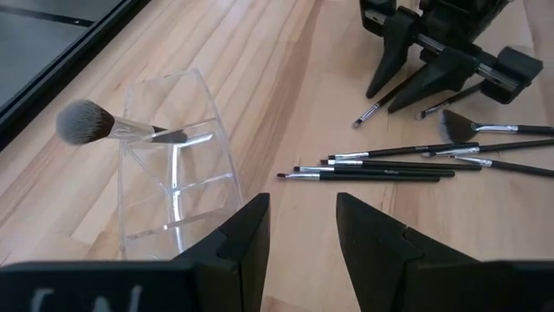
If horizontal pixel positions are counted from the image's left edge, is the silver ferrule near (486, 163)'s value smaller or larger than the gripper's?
larger
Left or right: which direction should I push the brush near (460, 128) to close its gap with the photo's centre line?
left
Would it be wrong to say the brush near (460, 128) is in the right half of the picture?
no
